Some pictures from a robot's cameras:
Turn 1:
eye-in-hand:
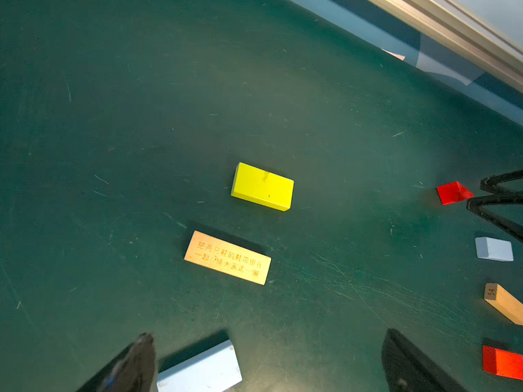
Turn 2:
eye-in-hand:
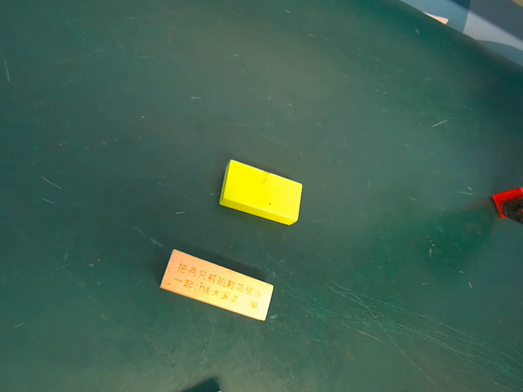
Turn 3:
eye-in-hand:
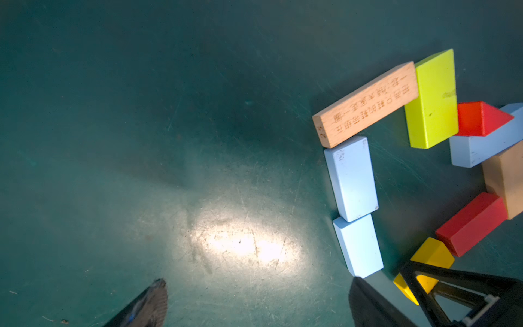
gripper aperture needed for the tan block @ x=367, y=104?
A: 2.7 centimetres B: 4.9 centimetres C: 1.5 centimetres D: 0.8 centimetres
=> A
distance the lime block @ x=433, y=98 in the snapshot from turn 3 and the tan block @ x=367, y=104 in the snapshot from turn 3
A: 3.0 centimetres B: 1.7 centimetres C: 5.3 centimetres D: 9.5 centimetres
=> C
